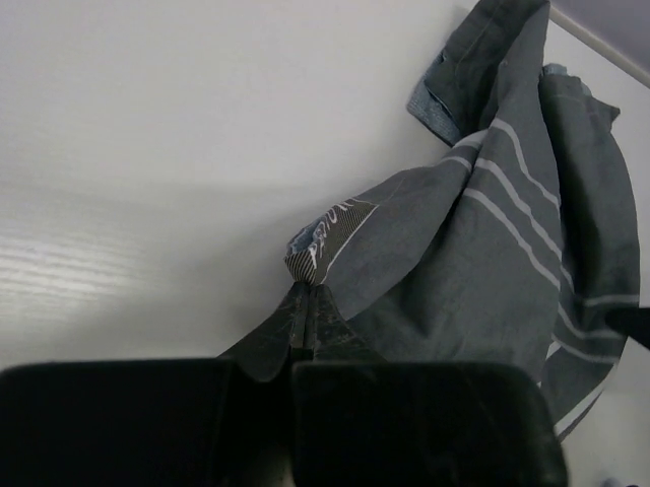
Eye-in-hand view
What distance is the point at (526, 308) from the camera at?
I'd estimate 257 mm.
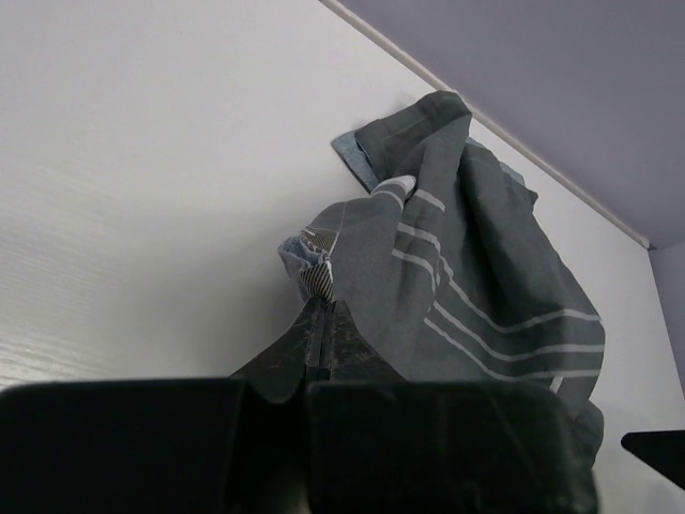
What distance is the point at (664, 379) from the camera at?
I'd estimate 631 mm.
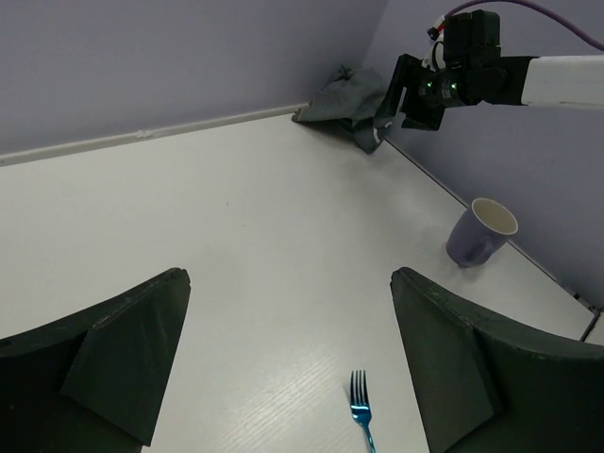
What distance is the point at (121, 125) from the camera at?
I'd estimate 628 mm.
